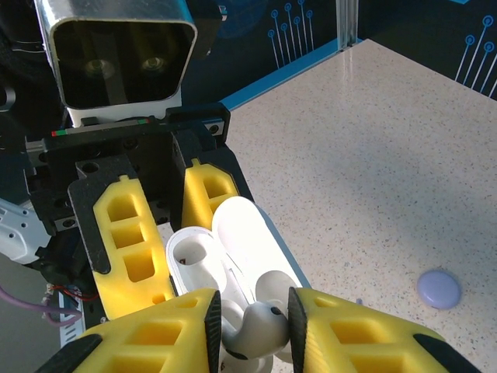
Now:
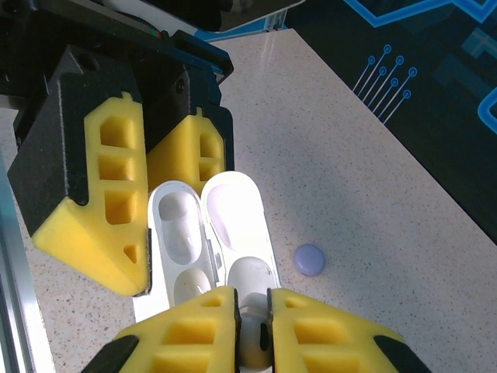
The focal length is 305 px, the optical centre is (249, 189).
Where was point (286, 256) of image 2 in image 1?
[408, 287]
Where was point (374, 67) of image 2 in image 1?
[476, 46]
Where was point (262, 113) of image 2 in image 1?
[351, 135]
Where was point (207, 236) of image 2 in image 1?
moved
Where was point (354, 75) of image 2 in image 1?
[453, 63]
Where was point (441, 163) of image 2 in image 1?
out of view
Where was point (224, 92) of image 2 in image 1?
[308, 125]
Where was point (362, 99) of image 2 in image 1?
[470, 85]
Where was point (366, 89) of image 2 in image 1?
[473, 73]
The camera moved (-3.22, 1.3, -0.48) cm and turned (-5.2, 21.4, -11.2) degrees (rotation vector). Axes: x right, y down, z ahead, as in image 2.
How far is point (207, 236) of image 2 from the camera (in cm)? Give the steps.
In image 1: it moved, so can't triangulate
Estimated depth ≈ 11.0 cm
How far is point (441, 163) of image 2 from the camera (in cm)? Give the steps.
In image 1: out of view, so can't triangulate
Estimated depth ≈ 60.0 cm
